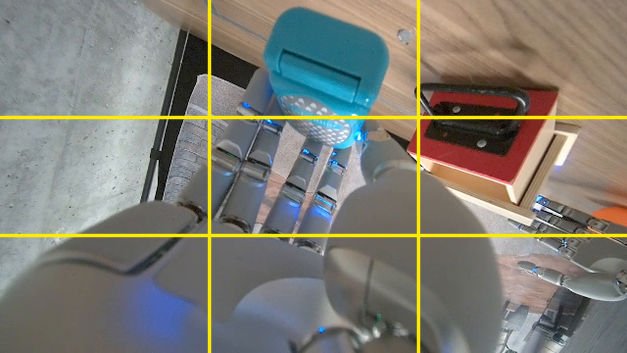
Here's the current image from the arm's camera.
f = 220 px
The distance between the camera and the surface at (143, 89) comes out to sixty-five centimetres.
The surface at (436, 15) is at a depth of eighteen centimetres.
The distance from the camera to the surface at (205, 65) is sixty-three centimetres.
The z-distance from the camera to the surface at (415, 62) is twenty-six centimetres.
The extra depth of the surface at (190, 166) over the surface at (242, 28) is twenty-three centimetres.
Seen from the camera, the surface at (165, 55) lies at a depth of sixty-nine centimetres.
